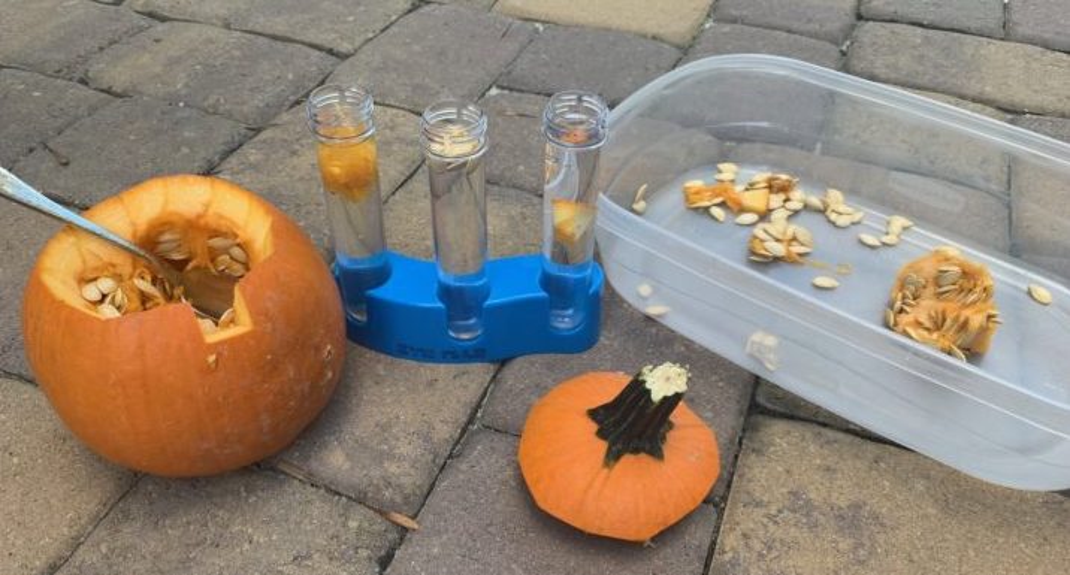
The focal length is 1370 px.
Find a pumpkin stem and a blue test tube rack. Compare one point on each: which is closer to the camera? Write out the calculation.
Pumpkin stem: pixel (640, 412), depth ≈ 68.5 cm
Blue test tube rack: pixel (502, 311), depth ≈ 79.0 cm
Comparison: 68.5 < 79.0
Closer: pumpkin stem
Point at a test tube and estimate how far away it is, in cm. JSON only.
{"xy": [459, 211], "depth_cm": 73.9}
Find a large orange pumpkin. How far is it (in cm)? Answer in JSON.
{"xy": [166, 345], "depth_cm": 66.9}
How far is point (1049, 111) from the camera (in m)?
1.060
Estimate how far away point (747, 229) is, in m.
0.916
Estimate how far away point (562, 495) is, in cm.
69.5
